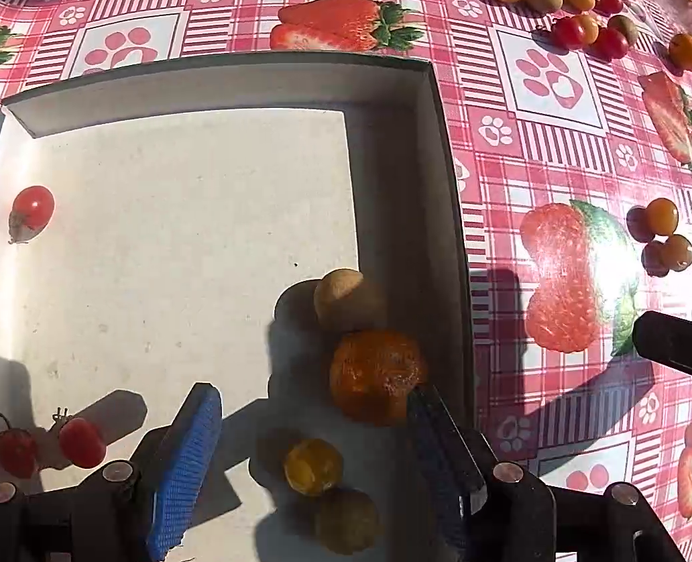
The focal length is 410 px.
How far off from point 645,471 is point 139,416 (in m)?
0.280

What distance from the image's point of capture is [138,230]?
172 millimetres

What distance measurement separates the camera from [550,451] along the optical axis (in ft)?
0.589

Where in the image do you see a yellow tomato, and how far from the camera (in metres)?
(312,467), 0.147 metres

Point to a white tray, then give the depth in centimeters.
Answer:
(202,90), 17.1 centimeters

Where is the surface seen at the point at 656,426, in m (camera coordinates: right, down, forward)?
(0.191, 0.086, 0.188)

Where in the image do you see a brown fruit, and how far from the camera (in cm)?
(338, 299), 15.6 cm

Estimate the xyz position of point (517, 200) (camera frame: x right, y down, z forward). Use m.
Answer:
(0.088, -0.041, 0.197)

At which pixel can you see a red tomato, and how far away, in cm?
[30,209], 14.9 cm

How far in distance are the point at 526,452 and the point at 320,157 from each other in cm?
17.4

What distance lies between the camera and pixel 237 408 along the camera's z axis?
0.539ft

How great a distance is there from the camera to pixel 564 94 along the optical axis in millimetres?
214

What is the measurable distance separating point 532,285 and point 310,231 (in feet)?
0.362

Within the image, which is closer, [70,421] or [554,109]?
[70,421]

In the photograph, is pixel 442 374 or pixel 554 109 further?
pixel 554 109

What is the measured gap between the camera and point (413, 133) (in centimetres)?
18.9

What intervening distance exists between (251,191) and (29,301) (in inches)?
4.90

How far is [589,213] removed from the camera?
20.1 cm

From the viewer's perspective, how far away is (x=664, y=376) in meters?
0.194

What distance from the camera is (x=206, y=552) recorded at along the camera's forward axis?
5.96 inches

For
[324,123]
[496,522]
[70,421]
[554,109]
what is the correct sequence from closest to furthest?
[496,522]
[70,421]
[324,123]
[554,109]
